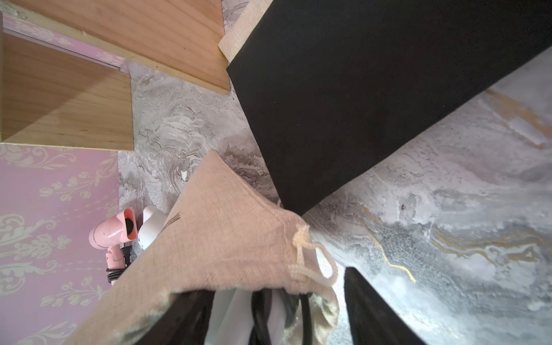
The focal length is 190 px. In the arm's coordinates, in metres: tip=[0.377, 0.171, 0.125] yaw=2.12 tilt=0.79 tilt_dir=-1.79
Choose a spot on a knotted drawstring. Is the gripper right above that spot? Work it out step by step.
Knotted drawstring: at (300, 272)
Where the gripper would land: (290, 270)
Gap right in the image ≈ 0.002 m
Gap up in the image ≈ -0.003 m
Image right, in the arm's axes = (cos(yaw), sin(yaw)) = (cos(2.12), sin(2.12)) = (-0.522, 0.853)
Image up, in the arm's axes = (-sin(yaw), cos(yaw)) = (-0.853, -0.522)
Move = gap right × image right + gap up × image up = 0.002 × (-0.522, 0.853) + (-0.003) × (-0.853, -0.522) = (0.002, 0.003) m
New position = tip + move = (0.377, 0.171) + (0.002, 0.003) = (0.379, 0.174) m
Distance to move = √(0.002² + 0.003²) = 0.004 m
Lined up (within 0.02 m)? 0.004 < 0.02, so yes
